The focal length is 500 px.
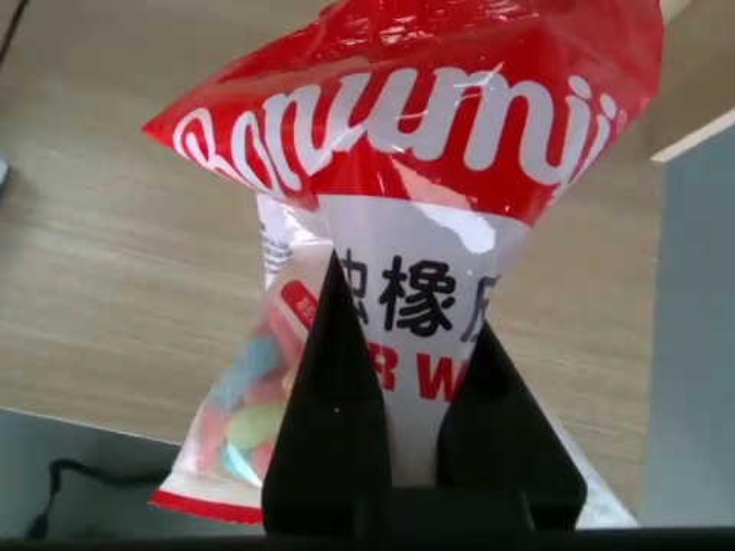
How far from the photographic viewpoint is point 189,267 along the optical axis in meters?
0.395

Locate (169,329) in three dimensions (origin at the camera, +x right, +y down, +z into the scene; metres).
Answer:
(-0.155, 0.043, 0.384)

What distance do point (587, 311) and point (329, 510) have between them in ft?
1.426

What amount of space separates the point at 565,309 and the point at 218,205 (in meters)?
0.312

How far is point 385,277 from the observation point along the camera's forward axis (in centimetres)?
7.1

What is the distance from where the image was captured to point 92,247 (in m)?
0.385

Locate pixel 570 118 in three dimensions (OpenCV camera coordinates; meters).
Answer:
(0.031, -0.024, 0.077)

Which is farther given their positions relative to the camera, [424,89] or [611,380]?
[611,380]

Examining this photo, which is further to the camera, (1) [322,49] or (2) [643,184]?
(2) [643,184]

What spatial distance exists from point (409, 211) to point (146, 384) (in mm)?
363

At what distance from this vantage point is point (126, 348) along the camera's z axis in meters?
0.376

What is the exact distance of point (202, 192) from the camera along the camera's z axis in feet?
1.340

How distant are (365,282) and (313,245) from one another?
5.5cm

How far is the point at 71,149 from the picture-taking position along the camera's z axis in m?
0.396

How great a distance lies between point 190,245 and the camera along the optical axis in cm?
39.9

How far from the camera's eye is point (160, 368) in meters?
0.377

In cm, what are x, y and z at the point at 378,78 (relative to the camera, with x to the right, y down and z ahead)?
(0.2, -3.1, 7.9)

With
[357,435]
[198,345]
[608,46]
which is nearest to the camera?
[357,435]

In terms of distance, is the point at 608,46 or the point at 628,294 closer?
the point at 608,46

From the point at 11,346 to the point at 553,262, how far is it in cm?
44.8

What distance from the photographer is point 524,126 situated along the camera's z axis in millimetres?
73

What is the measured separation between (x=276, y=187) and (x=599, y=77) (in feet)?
0.191

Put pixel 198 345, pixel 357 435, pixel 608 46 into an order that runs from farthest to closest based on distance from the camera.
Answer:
pixel 198 345, pixel 608 46, pixel 357 435
